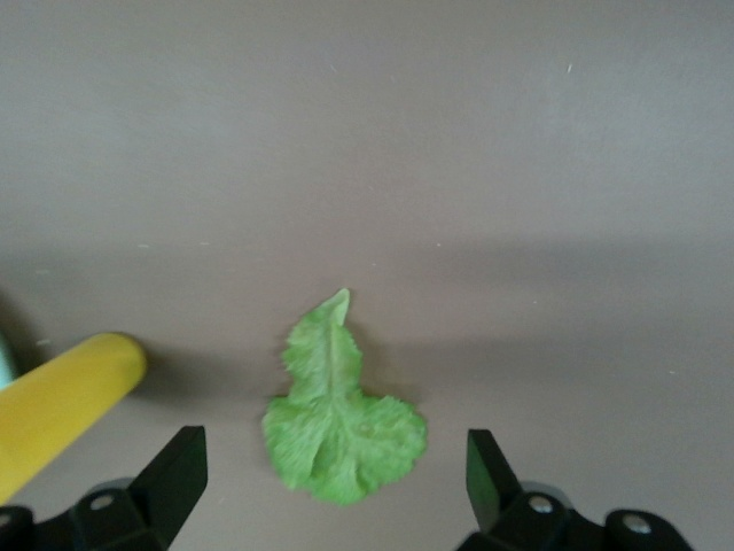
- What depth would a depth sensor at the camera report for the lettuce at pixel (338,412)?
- ~13.0in
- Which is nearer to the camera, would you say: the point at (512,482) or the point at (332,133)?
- the point at (512,482)
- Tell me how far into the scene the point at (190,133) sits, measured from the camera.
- ~11.7in
